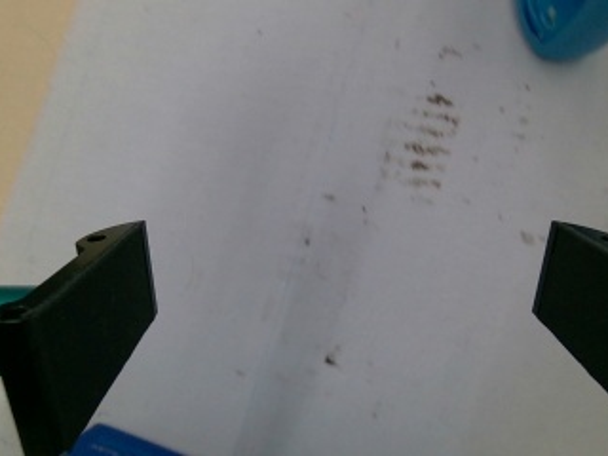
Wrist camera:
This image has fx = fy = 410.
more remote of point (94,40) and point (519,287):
Point (94,40).
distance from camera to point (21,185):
28.5 cm.
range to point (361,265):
26.0 cm.
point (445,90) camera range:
26.5 cm.
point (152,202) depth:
27.5 cm.
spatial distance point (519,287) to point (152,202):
24.0 cm.
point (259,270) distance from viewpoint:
26.5 cm.
